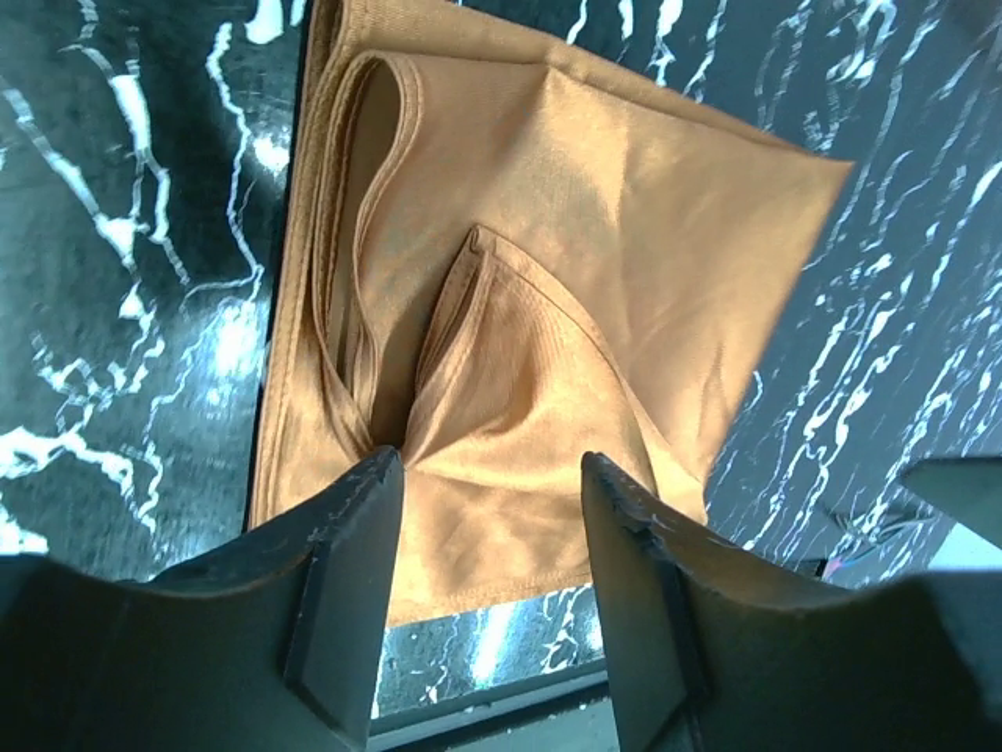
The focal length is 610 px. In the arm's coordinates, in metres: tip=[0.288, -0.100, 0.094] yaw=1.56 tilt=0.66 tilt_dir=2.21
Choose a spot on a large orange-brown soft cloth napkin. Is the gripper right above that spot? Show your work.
Large orange-brown soft cloth napkin: at (544, 251)
Spot straight below the gripper: (384, 353)
Offset right in the image ≈ 0.069 m
Offset up in the image ≈ 0.023 m
Image right, in the arm's axes = (cos(yaw), sin(yaw)) = (cos(1.56), sin(1.56)) = (0.011, 1.000)
Image up, in the arm's axes = (-sin(yaw), cos(yaw)) = (-1.000, 0.011)
Move = offset right · image right + offset up · image up = 0.069 · (0.011, 1.000) + 0.023 · (-1.000, 0.011) = (-0.022, 0.069) m
New position = tip + move = (0.288, -0.100) + (-0.022, 0.069) = (0.266, -0.031) m
Length of the move = √((-0.022)² + 0.069²) = 0.072 m
Lined up (within 0.02 m)? 0.072 ≥ 0.02, so no
